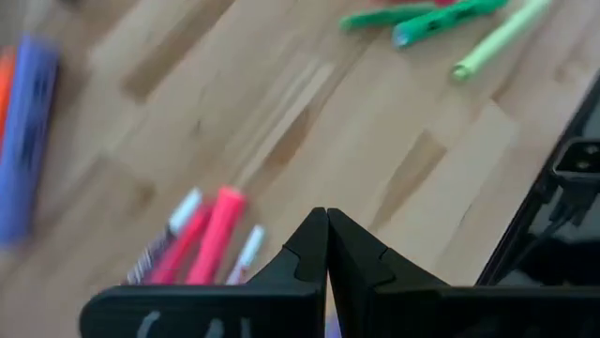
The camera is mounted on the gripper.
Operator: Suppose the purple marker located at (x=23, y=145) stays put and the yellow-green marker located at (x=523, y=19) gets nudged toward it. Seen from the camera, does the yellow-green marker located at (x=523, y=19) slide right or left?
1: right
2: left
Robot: 2
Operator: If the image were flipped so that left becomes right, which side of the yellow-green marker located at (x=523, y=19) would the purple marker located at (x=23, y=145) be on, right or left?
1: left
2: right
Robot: 2
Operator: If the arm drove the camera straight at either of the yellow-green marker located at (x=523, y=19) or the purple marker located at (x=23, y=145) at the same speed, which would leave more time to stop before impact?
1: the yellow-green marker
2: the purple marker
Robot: 1
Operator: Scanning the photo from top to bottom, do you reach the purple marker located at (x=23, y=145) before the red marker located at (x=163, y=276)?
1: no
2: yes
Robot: 2
